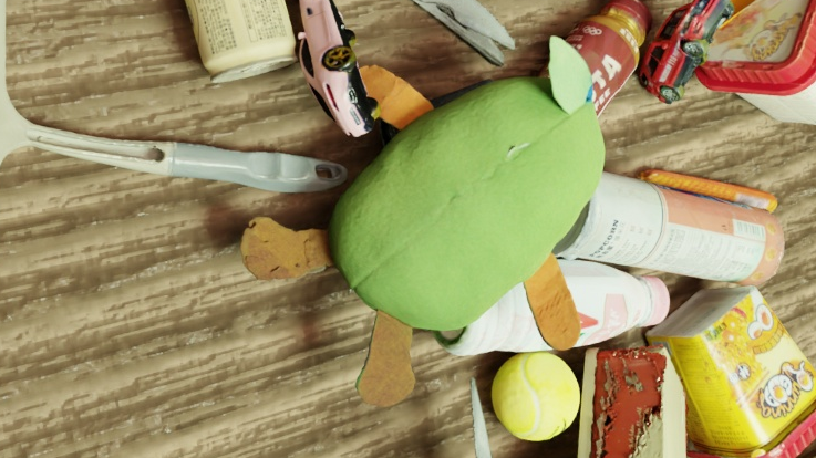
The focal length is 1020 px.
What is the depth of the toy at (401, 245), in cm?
65.1
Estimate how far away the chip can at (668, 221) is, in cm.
79.9
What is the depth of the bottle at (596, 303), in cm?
75.9
